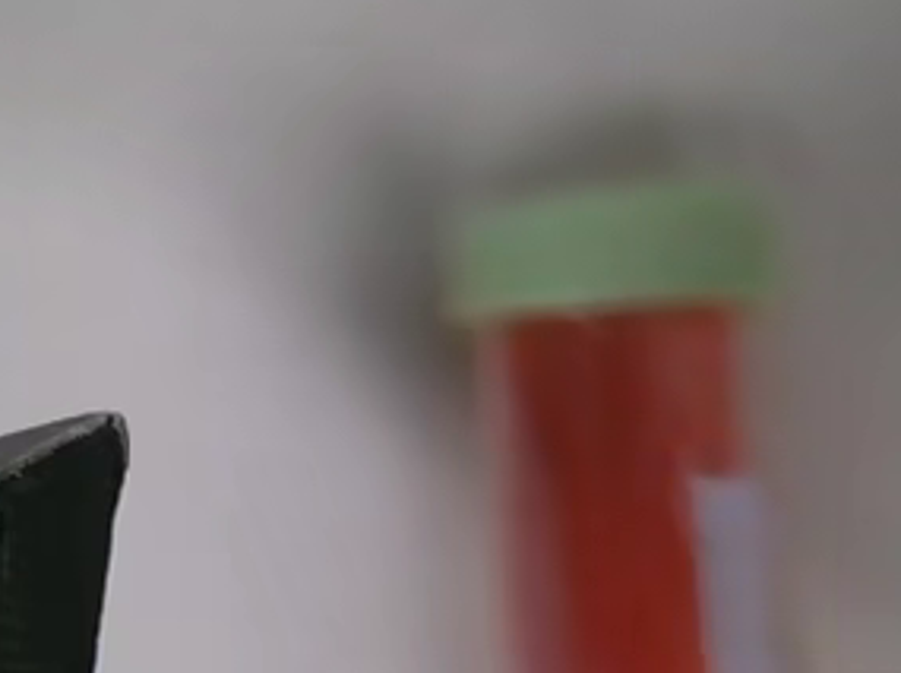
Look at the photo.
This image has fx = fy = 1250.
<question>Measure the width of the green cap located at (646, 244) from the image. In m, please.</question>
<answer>About 0.012m, judging by the image.</answer>
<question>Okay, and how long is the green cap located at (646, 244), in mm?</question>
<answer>About 32mm.</answer>
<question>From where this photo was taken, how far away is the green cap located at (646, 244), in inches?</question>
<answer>Somewhere near 4.9in.</answer>
